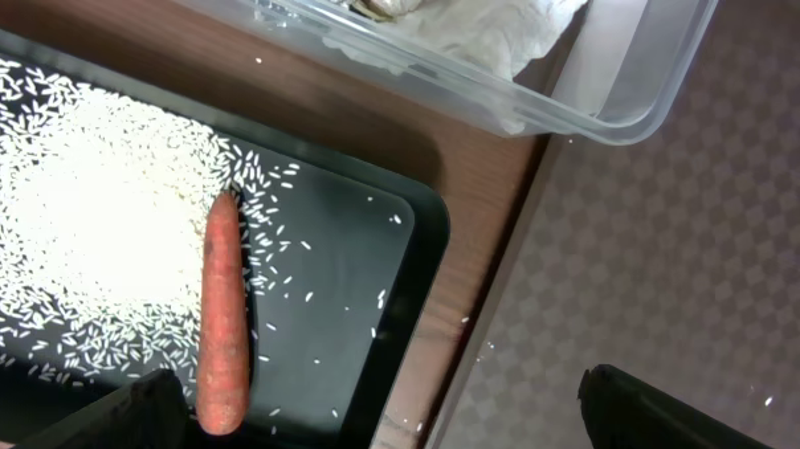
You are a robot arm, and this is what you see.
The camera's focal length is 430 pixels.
Give me the side offset to the orange carrot, measured from the fingertips. 0.082 meters left
Gripper aimed at the black tray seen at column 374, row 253, within 0.02 meters? Write 1 for yes and 0 for no. 0
Question for the scene: gripper goes 0.17 meters ahead in its facing direction — is the orange carrot still beyond it? Write 1 for yes and 0 for no. 0
How far past the fingertips, in the pointing direction, is the black tray? 0.154 meters
